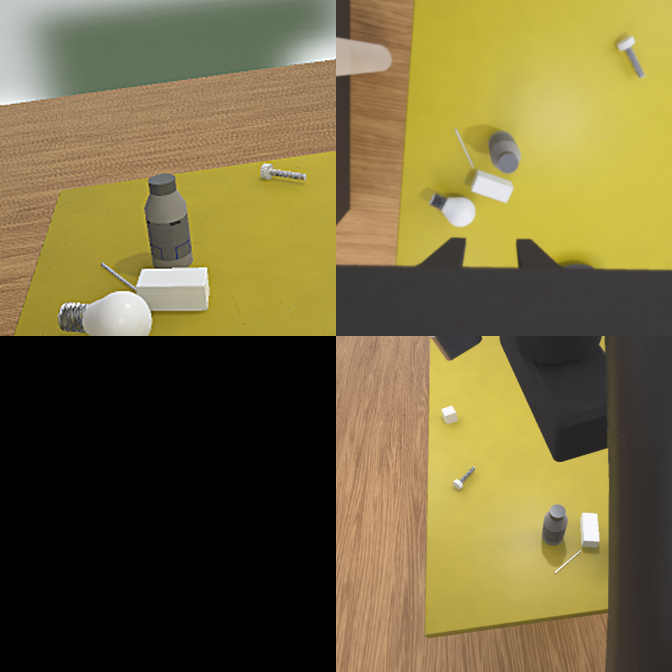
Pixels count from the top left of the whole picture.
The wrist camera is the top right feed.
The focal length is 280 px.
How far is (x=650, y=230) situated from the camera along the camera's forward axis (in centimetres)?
59.4

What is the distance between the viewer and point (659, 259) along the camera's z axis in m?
0.627

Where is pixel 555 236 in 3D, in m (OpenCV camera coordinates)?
(0.107, 0.143, 0.575)

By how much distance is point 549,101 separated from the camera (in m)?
0.472

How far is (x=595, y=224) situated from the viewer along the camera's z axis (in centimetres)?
57.5

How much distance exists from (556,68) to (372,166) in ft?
3.183

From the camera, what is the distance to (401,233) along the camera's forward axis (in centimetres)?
53.5

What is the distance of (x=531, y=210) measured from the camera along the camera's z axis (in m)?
0.546

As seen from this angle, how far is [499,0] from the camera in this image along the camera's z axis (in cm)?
41.0

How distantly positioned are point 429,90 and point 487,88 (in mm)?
93

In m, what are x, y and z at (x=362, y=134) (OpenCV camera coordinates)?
(-0.569, -0.137, 1.110)

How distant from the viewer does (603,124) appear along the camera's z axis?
498 millimetres

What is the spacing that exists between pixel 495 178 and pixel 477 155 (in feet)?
0.173

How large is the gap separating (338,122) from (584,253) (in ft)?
3.038

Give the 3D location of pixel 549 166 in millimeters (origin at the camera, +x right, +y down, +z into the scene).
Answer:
(85, -2, 516)

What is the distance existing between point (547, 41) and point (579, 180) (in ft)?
0.835

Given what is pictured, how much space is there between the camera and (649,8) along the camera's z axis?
436 mm
